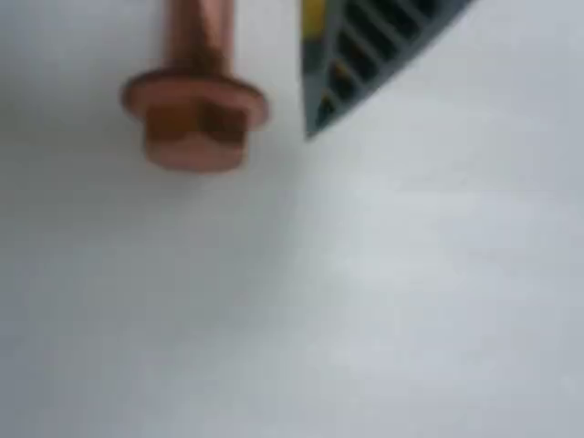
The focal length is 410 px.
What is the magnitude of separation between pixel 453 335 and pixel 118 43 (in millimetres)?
153

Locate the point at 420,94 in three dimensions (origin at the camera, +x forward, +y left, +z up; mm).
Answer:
(134, -44, 38)

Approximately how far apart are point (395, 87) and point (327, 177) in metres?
0.04

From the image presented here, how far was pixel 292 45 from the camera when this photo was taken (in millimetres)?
140

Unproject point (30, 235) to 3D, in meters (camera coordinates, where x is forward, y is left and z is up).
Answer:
(0.156, 0.094, -0.008)

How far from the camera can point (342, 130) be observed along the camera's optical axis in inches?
5.46

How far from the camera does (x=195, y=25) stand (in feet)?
0.41

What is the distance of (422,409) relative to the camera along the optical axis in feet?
0.46

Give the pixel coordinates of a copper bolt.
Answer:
(193, 119)

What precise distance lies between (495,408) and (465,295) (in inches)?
1.54

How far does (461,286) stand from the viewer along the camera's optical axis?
137 mm

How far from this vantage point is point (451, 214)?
135 mm

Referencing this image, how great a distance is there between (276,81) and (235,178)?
0.118 ft

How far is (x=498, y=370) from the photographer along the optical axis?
5.39 inches

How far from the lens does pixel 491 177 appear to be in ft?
0.43
